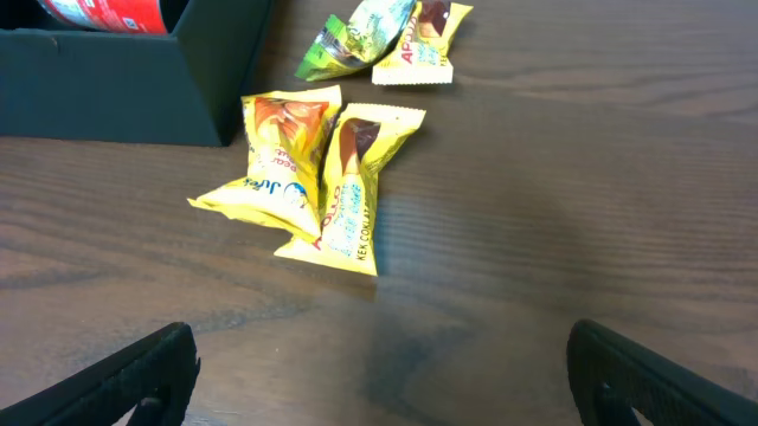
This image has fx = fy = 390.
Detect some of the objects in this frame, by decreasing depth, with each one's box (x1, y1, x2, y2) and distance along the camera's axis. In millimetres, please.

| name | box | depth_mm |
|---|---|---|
| yellow snack packet | [372, 0, 473, 85] | 259 |
| green snack packet | [295, 0, 416, 82] | 257 |
| yellow snack packet | [275, 104, 425, 276] | 216 |
| yellow snack packet | [188, 85, 341, 241] | 207 |
| dark green box | [0, 0, 272, 146] | 200 |

